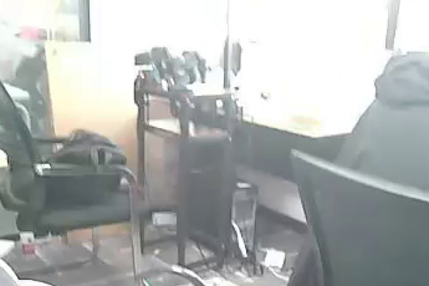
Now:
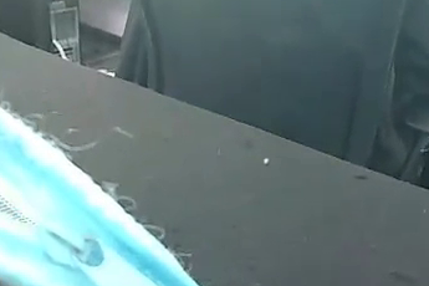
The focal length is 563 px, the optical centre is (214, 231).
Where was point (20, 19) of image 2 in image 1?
[208, 203]
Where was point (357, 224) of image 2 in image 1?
out of view
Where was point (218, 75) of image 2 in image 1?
out of view
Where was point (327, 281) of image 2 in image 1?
out of view
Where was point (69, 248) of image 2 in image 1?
out of view
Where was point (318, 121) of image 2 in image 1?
out of view
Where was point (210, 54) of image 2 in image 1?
out of view
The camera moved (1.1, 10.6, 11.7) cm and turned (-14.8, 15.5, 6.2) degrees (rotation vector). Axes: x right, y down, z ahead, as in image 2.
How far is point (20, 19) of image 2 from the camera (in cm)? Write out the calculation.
In image 1: (208, 203)
Lens distortion: small
Corrected for the turn = (208, 203) rotated by (14.8, -15.5, -6.2) degrees = (35, 56)
Parallax in y = 56 - 19 = 37 px
Pixels from centre = 56 - 231 = -175 px
Depth = (focal length · move down - pixels from centre · move ahead) / parallax = (563 · 10.6 - (-175) · 11.7) / 37 = (5967.8 - (-2047.5)) / 37 = 8015.3 / 37 = 216.6 cm
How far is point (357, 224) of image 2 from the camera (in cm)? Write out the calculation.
In image 1: out of view, so can't triangulate
Depth by eye ≈ 41.9 cm
